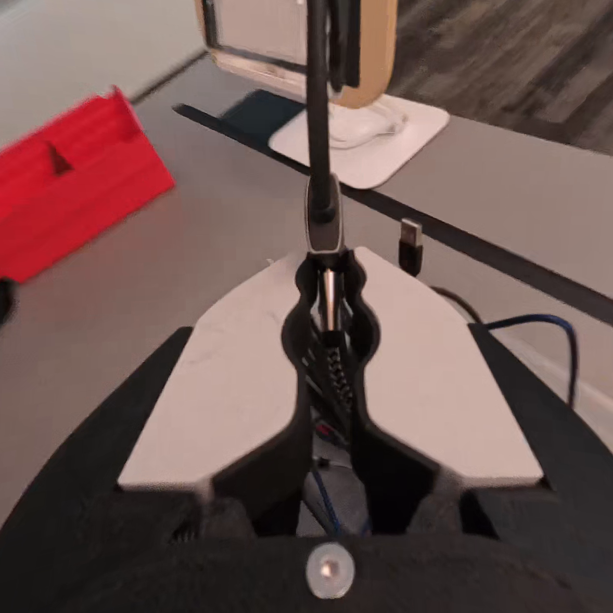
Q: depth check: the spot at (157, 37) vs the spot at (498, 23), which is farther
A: the spot at (157, 37)
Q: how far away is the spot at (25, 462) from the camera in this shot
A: roughly 44.8 centimeters
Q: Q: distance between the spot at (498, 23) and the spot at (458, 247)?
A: roughly 219.5 centimeters
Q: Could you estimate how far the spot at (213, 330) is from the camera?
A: roughly 9.6 centimeters
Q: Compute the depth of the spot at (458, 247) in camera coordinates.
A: roughly 40.0 centimeters
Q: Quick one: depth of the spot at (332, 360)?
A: roughly 13.4 centimeters
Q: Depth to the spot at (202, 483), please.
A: roughly 6.7 centimeters
